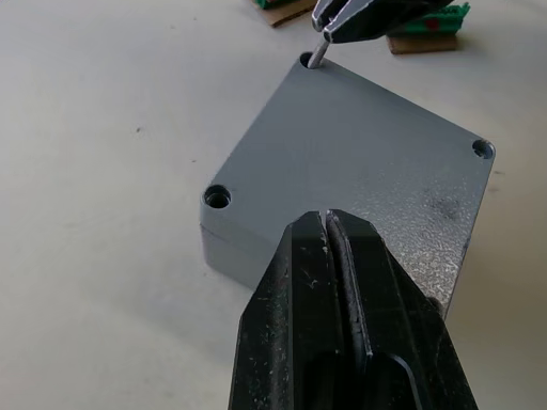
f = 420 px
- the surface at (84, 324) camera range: 151 mm
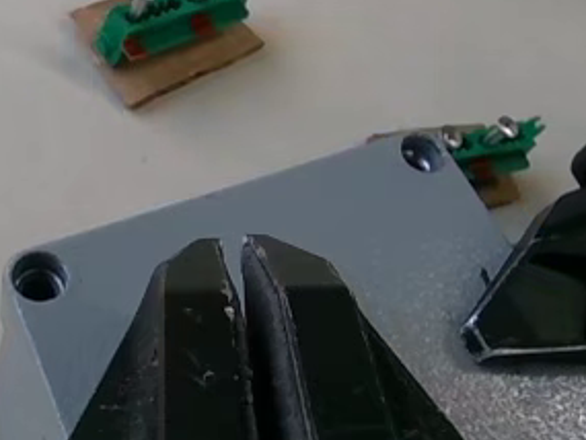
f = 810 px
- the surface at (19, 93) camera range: 184 mm
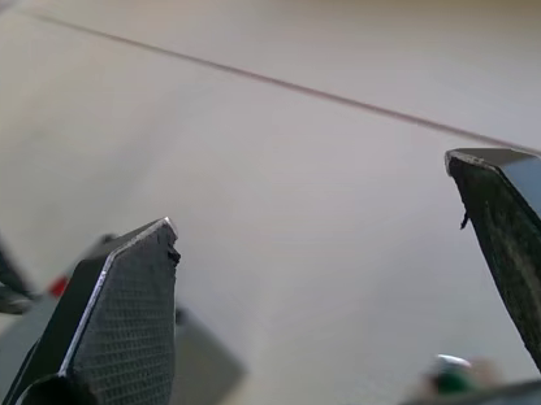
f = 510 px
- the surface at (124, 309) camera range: 79 mm
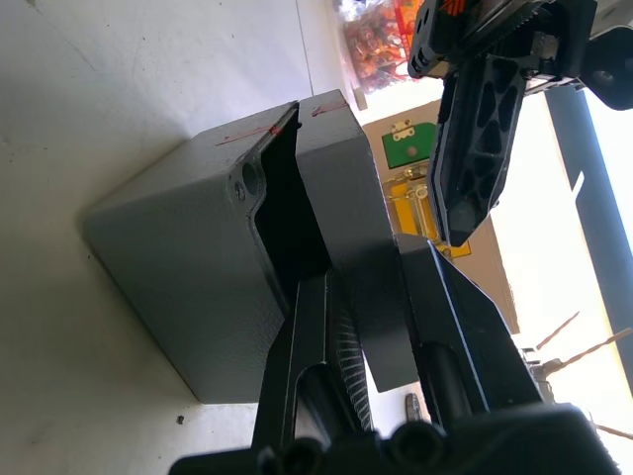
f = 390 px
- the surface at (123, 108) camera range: 109 mm
